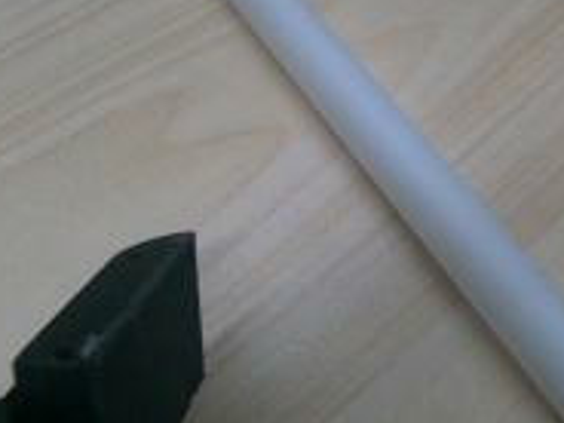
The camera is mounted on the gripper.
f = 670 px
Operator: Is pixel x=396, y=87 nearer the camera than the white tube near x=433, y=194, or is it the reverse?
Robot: the white tube near x=433, y=194
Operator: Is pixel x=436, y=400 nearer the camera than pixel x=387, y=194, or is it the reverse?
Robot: pixel x=436, y=400
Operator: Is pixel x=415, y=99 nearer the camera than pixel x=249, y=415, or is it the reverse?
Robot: pixel x=249, y=415
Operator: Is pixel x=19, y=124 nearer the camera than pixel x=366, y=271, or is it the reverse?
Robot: pixel x=366, y=271
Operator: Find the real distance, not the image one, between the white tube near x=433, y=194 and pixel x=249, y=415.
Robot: 48 mm
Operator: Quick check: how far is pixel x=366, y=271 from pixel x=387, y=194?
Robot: 16 mm
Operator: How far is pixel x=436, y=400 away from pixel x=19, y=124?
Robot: 97 mm
